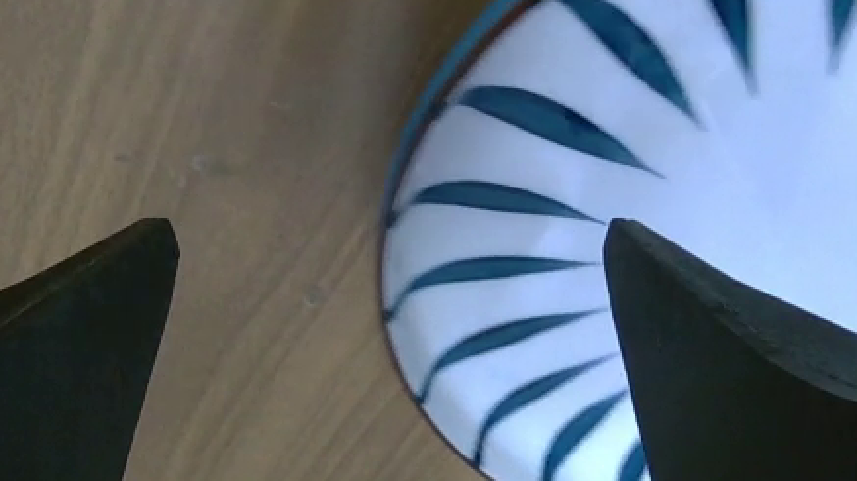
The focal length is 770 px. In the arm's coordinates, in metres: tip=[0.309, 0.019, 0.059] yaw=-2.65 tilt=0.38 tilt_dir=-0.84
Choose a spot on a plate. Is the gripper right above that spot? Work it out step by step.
Plate: pixel (775, 63)
Spot straight below the gripper: (401, 176)
Gap right in the image ≈ 0.076 m
Gap up in the image ≈ 0.029 m
Image right, in the arm's axes = (cos(yaw), sin(yaw)) = (cos(-2.65), sin(-2.65)) = (-0.882, -0.472)
Image up, in the arm's axes = (-sin(yaw), cos(yaw)) = (0.472, -0.882)
Move = gap right * image right + gap up * image up = 0.076 * (-0.882, -0.472) + 0.029 * (0.472, -0.882) = (-0.053, -0.061) m
Goal = tip + move = (0.309, 0.019) + (-0.053, -0.061) = (0.256, -0.042) m
Distance to move = sqrt((-0.053)^2 + (-0.061)^2) = 0.081 m
Lined up (within 0.02 m)? 0.081 >= 0.02, so no
